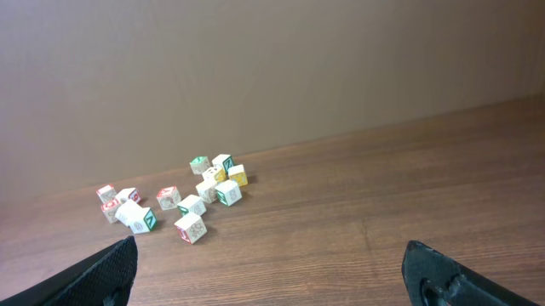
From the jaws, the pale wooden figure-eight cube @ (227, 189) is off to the left as seen in the photo.
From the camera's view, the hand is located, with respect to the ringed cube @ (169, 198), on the right.
